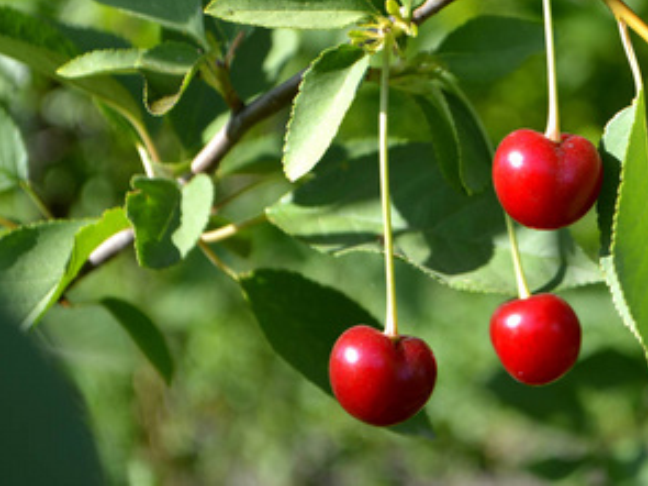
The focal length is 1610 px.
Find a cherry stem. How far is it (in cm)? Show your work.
Pixel: (387, 196)
Edge pixels: (385, 40), (389, 335)
Size in pixels = √((389 − 385)² + (335 − 40)²) = 295 px
Real size ≈ 5.2 cm
Depth = focal length × real size ÷ size in pixels = 1610 × 5.2 ÷ 295 = 28.4 cm
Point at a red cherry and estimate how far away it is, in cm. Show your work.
Pixel: (545, 179)
Edge pixels: (495, 172), (600, 183)
Size in pixels = √((600 − 495)² + (183 − 172)²) = 106 px
Real size ≈ 1.8 cm
Depth = focal length × real size ÷ size in pixels = 1610 × 1.8 ÷ 106 = 27.3 cm
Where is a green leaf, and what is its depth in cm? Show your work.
Pixel: (427, 223)
Edge pixels: (299, 188), (598, 275)
Size in pixels = √((598 − 299)² + (275 − 188)²) = 311 px
Real size ≈ 6.1 cm
Depth = focal length × real size ÷ size in pixels = 1610 × 6.1 ÷ 311 = 31.6 cm
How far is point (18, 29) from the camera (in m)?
0.318
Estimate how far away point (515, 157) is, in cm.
27.4
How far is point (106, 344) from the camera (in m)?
0.397
